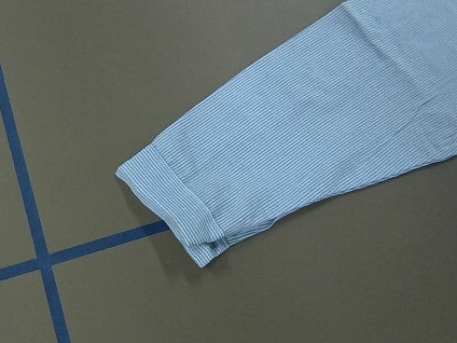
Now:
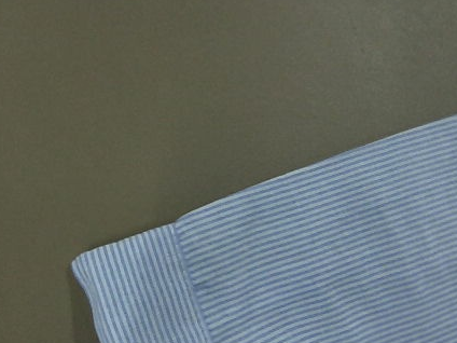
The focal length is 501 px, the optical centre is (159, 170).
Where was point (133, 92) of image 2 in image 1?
[115, 96]
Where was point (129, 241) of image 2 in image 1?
[135, 155]
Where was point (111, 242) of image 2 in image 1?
[128, 159]
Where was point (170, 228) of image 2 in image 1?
[151, 145]
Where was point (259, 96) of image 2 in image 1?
[170, 79]
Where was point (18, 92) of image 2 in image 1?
[67, 113]
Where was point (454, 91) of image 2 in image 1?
[259, 44]
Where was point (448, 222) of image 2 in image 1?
[274, 102]
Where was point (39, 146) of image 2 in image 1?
[84, 131]
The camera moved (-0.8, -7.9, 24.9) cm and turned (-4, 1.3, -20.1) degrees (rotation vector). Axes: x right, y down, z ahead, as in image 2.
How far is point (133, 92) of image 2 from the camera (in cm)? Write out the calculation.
Match in image 1: (115, 96)
Lens distortion: small
With the camera's turn undone = (115, 96) rotated by (4, -1.3, 20.1) degrees = (138, 48)
Shift in y = 48 - 92 = -44 px
Pixels from centre = 48 - 170 = -122 px
Depth = (focal length × move down - pixels from centre × move ahead) / shift = (501 × (-7.9) - (-122) × 24.9) / (-44) = (-3957.9 - (-3037.8)) / (-44) = -920.1 / (-44) = 20.9 cm
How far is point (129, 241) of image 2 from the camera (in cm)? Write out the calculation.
Match in image 1: (135, 155)
Lens distortion: small
With the camera's turn undone = (135, 155) rotated by (4, -1.3, 20.1) degrees = (136, 111)
Shift in y = 111 - 241 = -130 px
Pixels from centre = 111 - 170 = -59 px
Depth = (focal length × move down - pixels from centre × move ahead) / shift = (501 × (-7.9) - (-59) × 24.9) / (-130) = (-3957.9 - (-1469.1)) / (-130) = -2488.8 / (-130) = 19.1 cm
